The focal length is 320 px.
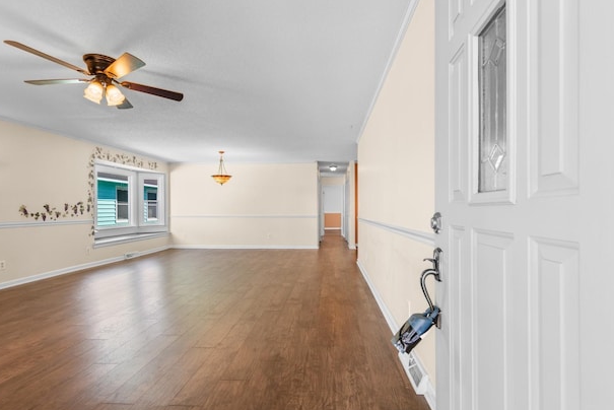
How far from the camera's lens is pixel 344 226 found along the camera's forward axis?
35.1ft

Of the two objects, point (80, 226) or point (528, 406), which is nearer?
point (528, 406)

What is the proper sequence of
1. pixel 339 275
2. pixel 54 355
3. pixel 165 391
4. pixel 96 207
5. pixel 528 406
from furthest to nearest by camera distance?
pixel 96 207 → pixel 339 275 → pixel 54 355 → pixel 165 391 → pixel 528 406

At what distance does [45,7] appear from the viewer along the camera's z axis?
1992 millimetres

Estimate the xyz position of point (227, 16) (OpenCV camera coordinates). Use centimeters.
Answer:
(-51, -121, 208)

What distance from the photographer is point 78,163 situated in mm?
5632

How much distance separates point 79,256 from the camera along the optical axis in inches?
221

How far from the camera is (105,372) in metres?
2.04

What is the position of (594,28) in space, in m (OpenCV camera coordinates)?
(0.40, -0.25, 0.45)

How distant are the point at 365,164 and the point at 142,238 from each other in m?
5.43

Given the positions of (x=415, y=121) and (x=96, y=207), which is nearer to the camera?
(x=415, y=121)

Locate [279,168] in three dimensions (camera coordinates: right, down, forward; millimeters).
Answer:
(-719, -946, 8454)

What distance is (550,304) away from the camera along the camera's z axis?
1.78 ft

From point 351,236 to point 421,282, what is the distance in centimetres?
728

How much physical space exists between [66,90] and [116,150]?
342 cm

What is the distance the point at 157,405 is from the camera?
5.59ft

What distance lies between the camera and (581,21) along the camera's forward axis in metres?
0.47

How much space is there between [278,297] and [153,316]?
1294 millimetres

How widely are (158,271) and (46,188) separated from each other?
2103mm

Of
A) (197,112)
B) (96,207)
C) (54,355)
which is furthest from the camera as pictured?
(96,207)

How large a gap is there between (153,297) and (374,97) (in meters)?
3.38

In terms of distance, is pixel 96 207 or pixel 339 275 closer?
pixel 339 275

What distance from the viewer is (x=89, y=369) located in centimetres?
208
